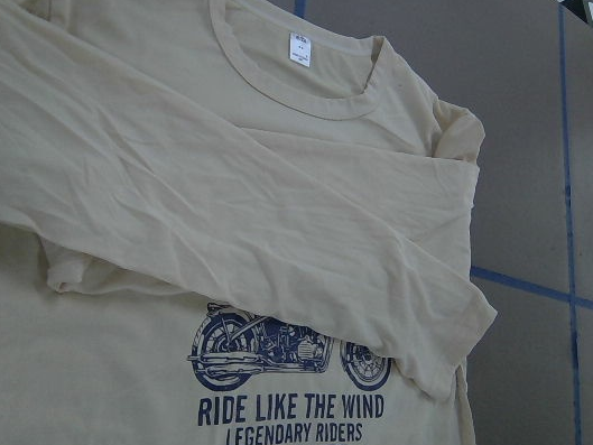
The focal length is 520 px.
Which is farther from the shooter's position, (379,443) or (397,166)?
(397,166)

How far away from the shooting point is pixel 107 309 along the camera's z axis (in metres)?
0.300

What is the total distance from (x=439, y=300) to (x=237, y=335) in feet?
0.612

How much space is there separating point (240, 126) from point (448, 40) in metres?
0.290

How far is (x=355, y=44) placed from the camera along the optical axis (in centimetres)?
47.2

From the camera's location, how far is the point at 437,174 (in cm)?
47.9

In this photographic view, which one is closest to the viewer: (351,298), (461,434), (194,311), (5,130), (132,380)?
(5,130)

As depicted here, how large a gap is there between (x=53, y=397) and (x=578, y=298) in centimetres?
56.1

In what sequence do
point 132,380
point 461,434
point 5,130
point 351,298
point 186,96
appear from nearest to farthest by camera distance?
point 5,130 → point 132,380 → point 186,96 → point 351,298 → point 461,434

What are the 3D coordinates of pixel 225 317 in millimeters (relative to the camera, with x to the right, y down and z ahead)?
(-47, 63, 344)

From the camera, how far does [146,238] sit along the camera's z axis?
30.7cm

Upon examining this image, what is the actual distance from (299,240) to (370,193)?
0.091 metres

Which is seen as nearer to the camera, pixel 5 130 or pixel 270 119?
pixel 5 130

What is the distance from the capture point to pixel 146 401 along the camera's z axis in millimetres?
302

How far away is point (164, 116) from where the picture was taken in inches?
13.69

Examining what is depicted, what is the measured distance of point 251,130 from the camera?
0.387 m

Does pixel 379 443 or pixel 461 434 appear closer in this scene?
pixel 379 443

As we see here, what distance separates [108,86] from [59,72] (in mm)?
29

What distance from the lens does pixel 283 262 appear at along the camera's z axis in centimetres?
36.5

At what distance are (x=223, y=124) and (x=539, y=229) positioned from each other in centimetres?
39.3

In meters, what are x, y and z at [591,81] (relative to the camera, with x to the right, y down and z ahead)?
(0.402, -0.193, 0.727)

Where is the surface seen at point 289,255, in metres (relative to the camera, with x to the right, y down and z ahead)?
(-0.005, 0.023, 0.372)

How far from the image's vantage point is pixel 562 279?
591 millimetres
